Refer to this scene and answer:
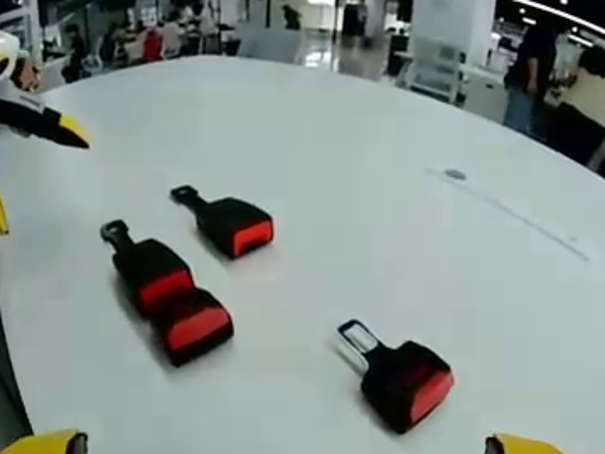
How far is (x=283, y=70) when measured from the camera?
1.311 m

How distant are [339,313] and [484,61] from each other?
17.627 ft

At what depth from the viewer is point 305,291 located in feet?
0.995

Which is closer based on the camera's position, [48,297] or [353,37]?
[48,297]

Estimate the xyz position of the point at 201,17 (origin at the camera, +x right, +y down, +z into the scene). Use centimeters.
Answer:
(-161.6, -362.6, 520.3)

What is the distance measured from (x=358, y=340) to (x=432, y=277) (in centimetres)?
12.0

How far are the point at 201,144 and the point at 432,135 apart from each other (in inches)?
19.28

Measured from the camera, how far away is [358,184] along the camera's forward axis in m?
0.485

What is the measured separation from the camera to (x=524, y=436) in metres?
0.195

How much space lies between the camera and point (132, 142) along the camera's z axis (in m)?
0.580

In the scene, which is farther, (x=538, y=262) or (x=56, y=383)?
(x=538, y=262)

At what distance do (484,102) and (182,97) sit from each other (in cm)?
270.1

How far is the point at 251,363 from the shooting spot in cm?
23.7

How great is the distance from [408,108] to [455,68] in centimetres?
251.6

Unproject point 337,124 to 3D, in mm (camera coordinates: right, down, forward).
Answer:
(76, -216, 727)

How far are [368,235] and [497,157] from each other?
501 millimetres

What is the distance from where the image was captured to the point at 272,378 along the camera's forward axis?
0.747 ft

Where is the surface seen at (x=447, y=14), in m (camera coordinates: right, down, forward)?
(2.058, -3.003, 4.080)

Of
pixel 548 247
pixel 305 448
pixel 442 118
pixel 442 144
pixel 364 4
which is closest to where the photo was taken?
pixel 305 448

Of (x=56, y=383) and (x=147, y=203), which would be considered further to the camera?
(x=147, y=203)

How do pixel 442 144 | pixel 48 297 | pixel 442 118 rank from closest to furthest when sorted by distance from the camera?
1. pixel 48 297
2. pixel 442 144
3. pixel 442 118

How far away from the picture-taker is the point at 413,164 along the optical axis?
57.5 centimetres

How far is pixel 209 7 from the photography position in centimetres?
545.0
